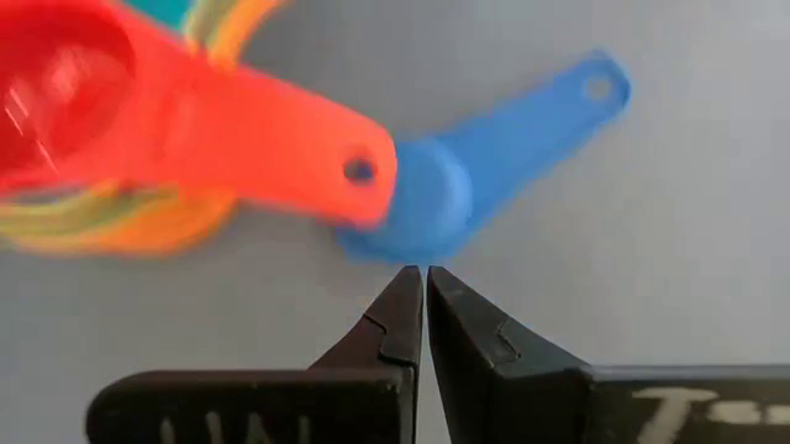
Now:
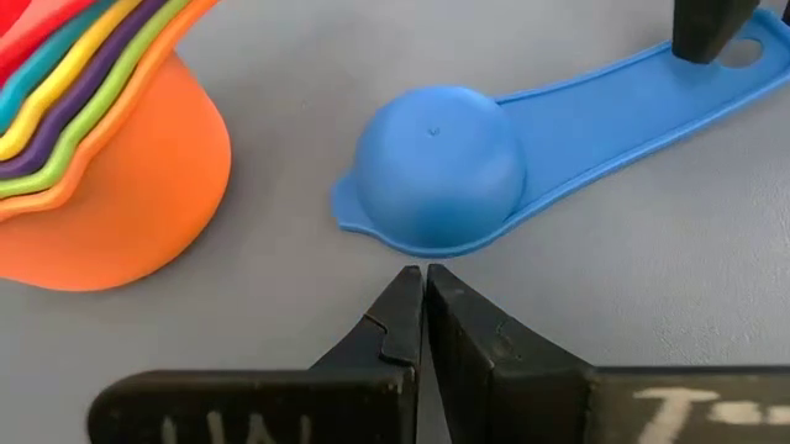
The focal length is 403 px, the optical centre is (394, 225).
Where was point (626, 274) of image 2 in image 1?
[527, 258]
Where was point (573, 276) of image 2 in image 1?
[493, 258]
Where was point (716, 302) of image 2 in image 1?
[577, 278]
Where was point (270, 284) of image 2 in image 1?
[279, 255]
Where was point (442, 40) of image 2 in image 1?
[413, 42]
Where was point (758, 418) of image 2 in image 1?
on the gripper
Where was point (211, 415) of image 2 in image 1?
on the gripper
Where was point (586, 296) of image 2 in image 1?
[500, 272]
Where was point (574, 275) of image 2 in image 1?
[494, 257]
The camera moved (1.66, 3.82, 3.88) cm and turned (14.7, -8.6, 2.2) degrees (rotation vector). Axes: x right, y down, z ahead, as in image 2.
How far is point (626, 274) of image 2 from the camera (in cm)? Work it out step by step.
In image 1: (527, 258)
Lens distortion: small
With the camera's turn undone = (527, 258) rotated by (-14.7, 8.6, -2.2) degrees = (612, 366)
Parallax in y = 366 − 274 = 92 px
Pixels from centre = 366 − 225 = 141 px
Depth = (focal length × move down − pixels from centre × move ahead) ÷ parallax = (403 × 3.82 − 141 × 3.88) ÷ 92 = (1539.46 − 547.08) ÷ 92 = 992.38 ÷ 92 = 10.8 cm
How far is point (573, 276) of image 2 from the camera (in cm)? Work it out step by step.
In image 1: (493, 258)
Lens distortion: small
With the camera's turn undone = (493, 258) rotated by (-14.7, 8.6, -2.2) degrees = (572, 366)
Parallax in y = 366 − 276 = 90 px
Pixels from centre = 366 − 225 = 141 px
Depth = (focal length × move down − pixels from centre × move ahead) ÷ parallax = (403 × 3.82 − 141 × 3.88) ÷ 90 = (1539.46 − 547.08) ÷ 90 = 992.38 ÷ 90 = 11.0 cm
